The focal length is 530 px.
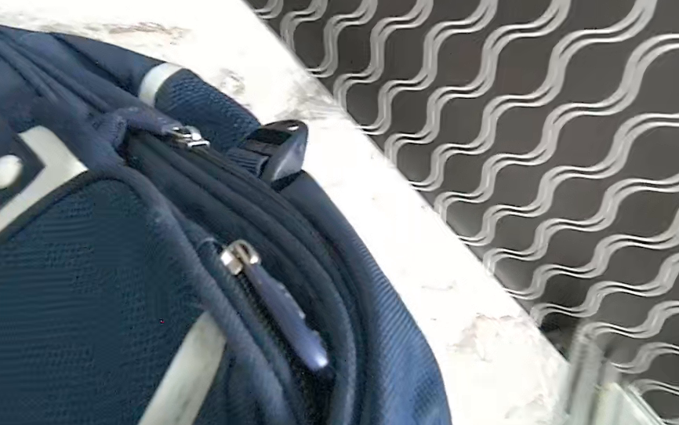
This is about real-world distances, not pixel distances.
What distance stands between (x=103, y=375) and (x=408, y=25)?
44.4 centimetres

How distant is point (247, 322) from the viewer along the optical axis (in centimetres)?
11.8

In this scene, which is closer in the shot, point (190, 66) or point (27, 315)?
point (27, 315)

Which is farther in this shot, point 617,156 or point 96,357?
point 617,156

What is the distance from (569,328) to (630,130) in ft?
0.723

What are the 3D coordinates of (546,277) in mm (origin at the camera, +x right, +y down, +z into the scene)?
(221, 67, 559)

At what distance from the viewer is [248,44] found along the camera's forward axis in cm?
50.2

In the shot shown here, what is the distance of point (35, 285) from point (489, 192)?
46.3 centimetres

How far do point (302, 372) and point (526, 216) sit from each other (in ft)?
1.553

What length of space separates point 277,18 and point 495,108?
245 millimetres

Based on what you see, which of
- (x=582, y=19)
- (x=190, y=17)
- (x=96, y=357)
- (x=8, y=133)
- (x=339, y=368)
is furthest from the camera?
(x=190, y=17)

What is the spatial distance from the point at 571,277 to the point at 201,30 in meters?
0.422

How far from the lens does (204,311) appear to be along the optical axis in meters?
0.133

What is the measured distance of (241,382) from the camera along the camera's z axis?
11.6 cm

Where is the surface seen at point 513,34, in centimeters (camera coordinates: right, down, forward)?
(14.7, -13.9, 46.6)

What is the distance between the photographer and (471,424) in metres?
0.438

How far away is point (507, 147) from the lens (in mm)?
517

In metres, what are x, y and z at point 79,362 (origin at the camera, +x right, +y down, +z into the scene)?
(-0.073, 0.040, 0.144)

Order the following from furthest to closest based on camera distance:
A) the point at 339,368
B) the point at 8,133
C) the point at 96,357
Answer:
the point at 8,133 > the point at 96,357 > the point at 339,368

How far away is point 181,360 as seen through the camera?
0.133m

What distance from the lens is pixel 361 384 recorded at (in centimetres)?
10.2

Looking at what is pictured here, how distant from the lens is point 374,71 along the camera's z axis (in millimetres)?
555
